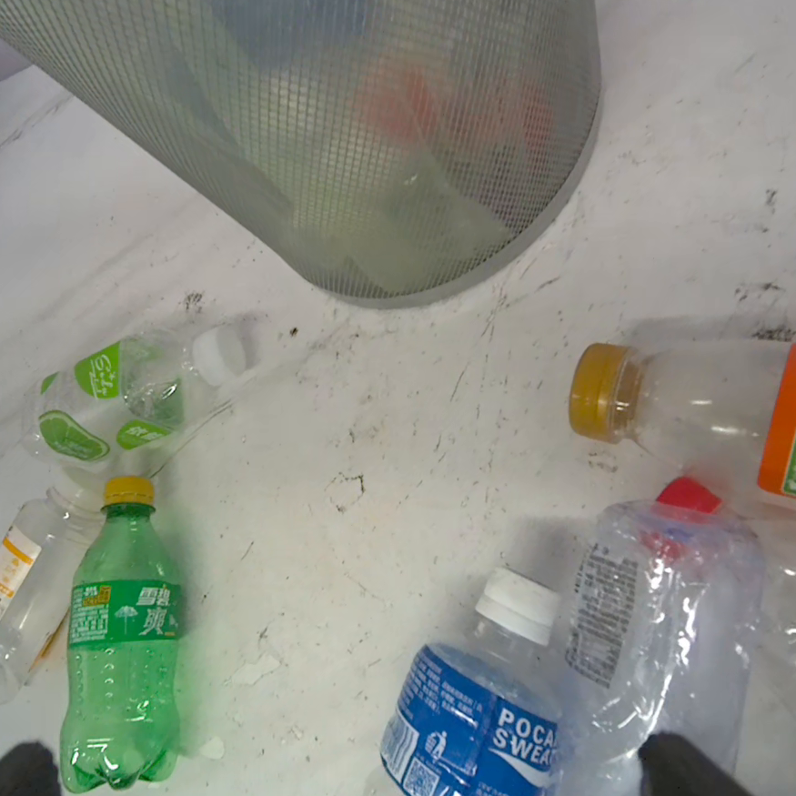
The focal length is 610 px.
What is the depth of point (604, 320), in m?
0.306
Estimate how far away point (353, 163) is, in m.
0.241
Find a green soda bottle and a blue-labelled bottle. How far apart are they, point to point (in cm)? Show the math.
Green soda bottle: at (120, 646), depth: about 33.0 cm
Blue-labelled bottle: at (461, 760), depth: about 22.6 cm
Offset across the image: about 16.3 cm
Depth offset = 33.0 - 22.6 = 10.4 cm
Distance = sqrt(offset across the image^2 + depth offset^2) = sqrt(16.3^2 + 10.4^2) = 19.3 cm
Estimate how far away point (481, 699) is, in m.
0.230
